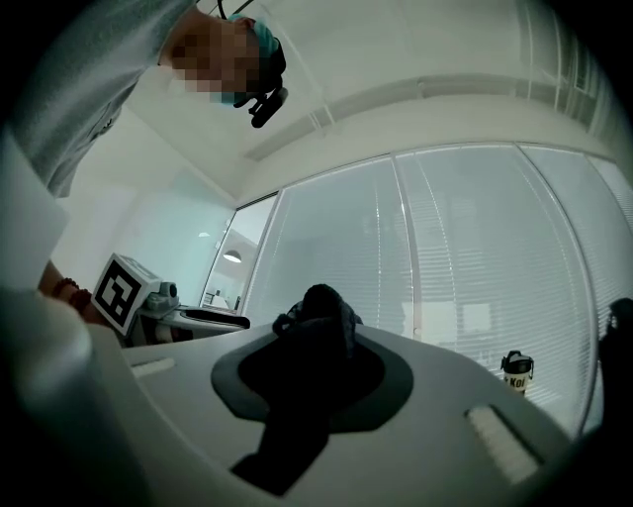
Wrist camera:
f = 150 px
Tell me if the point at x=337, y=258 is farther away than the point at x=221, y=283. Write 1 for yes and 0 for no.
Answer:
0
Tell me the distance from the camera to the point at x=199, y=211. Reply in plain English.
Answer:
1.510 m, roughly.
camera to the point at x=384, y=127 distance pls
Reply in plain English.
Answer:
About 1.173 m.
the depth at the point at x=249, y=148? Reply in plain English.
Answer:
Roughly 2.036 m.
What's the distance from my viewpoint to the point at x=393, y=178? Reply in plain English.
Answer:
Estimated at 0.896 m.
